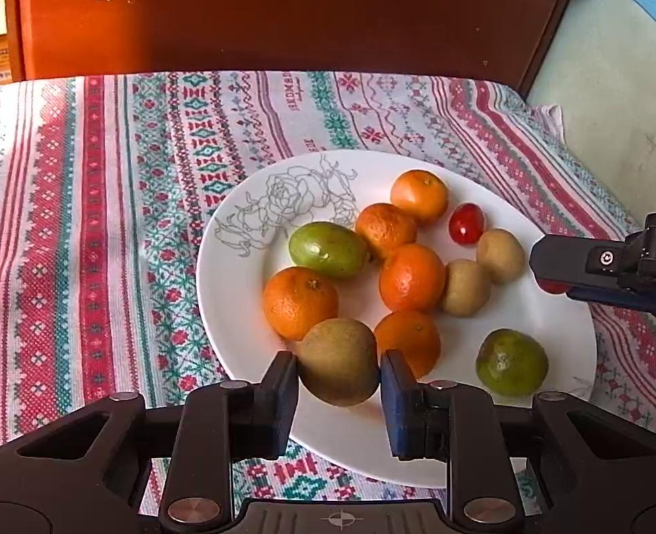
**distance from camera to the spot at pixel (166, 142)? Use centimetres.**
Depth: 29.1 centimetres.

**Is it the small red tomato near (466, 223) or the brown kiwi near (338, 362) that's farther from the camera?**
The small red tomato is the farther one.

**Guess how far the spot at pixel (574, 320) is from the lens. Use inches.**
The depth is 9.7 inches.

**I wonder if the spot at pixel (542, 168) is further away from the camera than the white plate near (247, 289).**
Yes.

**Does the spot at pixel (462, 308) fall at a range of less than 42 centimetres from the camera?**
Yes.

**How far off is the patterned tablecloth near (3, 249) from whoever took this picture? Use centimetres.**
21.5 centimetres, roughly.

